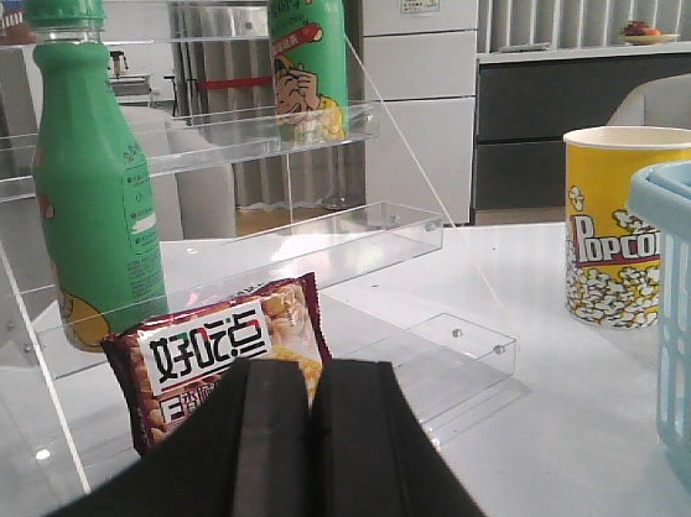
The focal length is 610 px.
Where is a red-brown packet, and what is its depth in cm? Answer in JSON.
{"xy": [221, 350], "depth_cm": 36.1}
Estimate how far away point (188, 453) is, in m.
0.083
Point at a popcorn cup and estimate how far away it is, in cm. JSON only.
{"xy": [616, 225], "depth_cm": 54.3}
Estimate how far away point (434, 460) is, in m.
0.086
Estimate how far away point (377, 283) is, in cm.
72.8
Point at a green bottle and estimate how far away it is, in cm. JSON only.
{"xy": [94, 193], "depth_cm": 34.4}
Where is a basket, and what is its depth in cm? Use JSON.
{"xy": [682, 306], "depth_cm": 35.1}
